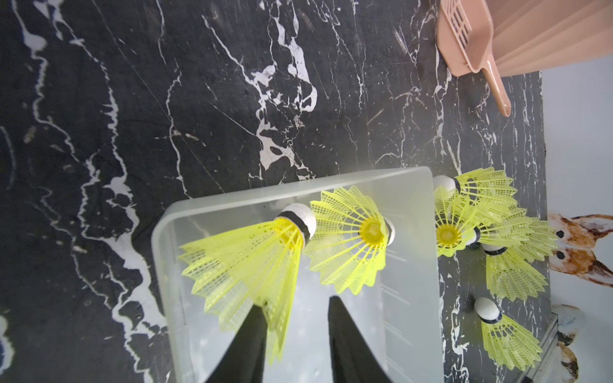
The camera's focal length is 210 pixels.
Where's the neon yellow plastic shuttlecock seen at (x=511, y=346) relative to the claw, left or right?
right
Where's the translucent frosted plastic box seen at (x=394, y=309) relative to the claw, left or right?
right
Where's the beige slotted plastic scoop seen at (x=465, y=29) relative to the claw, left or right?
right
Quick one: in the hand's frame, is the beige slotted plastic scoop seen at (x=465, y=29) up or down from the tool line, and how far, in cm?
The gripper should go 13.3 cm up.
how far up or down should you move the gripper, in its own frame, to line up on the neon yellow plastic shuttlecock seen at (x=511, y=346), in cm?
Go 21.8 cm down.
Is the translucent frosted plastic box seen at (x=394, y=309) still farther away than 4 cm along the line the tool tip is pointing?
Yes
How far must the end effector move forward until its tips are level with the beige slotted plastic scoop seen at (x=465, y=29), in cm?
27.3 cm ahead.
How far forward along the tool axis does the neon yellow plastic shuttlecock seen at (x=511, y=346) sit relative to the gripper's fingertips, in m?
Approx. 0.102 m.
